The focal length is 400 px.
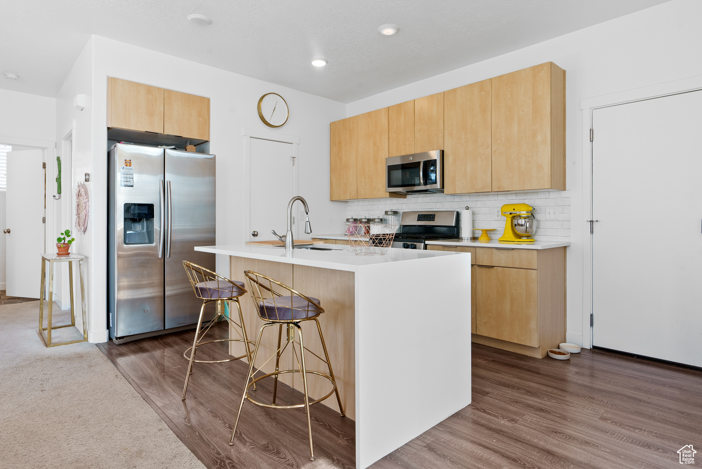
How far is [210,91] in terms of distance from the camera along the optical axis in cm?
427

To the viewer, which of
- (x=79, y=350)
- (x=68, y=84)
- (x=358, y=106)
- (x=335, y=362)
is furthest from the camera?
(x=358, y=106)

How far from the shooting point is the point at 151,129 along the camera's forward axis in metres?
3.88

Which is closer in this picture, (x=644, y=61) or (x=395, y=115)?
(x=644, y=61)

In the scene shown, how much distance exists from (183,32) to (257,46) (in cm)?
64

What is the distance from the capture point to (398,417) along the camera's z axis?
191cm

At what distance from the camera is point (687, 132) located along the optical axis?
114 inches

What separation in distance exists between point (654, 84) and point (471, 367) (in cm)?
253

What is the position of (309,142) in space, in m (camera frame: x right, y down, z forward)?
(-0.54, -1.20, 5.22)

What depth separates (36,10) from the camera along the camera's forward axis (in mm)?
3111

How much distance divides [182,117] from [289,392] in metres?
2.95

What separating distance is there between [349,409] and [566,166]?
2766 millimetres

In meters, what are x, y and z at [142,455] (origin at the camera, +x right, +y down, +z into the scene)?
(-0.96, 1.02, 1.86)

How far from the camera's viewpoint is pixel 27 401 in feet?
7.99

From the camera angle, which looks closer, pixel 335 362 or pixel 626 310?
pixel 335 362

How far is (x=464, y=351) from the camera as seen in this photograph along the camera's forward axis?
91.4 inches

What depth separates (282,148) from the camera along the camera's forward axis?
194 inches

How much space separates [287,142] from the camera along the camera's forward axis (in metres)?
4.98

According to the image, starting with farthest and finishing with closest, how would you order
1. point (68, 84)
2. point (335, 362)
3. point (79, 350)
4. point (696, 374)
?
point (68, 84)
point (79, 350)
point (696, 374)
point (335, 362)

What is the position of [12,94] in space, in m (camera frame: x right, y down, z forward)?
(-4.19, -1.73, 4.97)

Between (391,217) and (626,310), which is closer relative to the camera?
(626,310)

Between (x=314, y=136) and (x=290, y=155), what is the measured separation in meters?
0.47

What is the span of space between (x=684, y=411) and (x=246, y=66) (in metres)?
4.54
